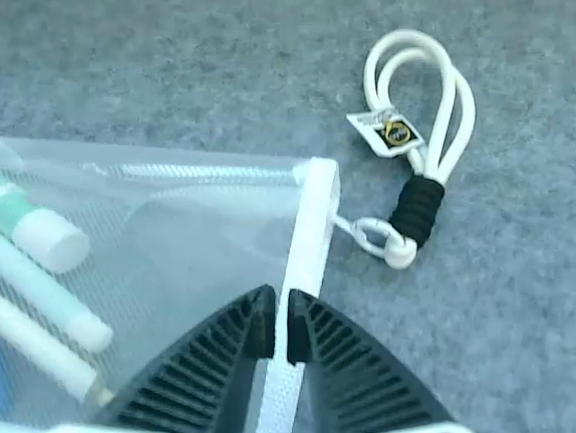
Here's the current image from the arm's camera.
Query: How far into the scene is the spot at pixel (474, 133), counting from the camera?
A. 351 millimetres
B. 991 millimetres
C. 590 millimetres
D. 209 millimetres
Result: D.
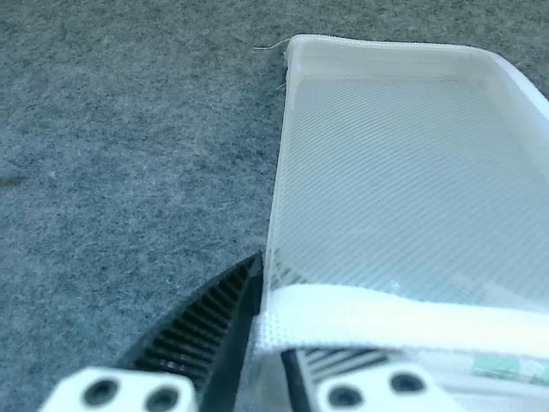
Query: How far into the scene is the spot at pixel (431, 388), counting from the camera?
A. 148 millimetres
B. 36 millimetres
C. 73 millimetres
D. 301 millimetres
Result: C.
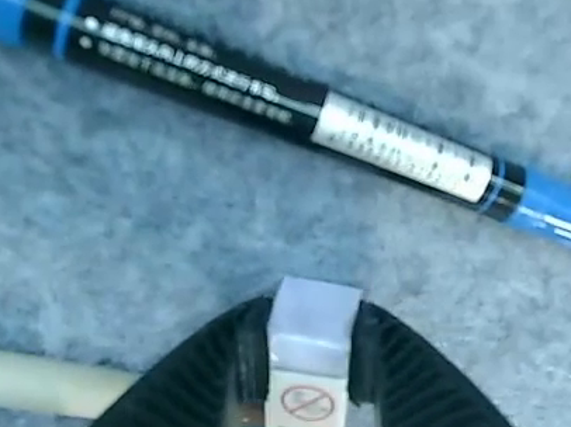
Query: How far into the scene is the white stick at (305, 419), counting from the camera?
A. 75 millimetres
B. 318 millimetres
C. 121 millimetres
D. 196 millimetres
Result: C.
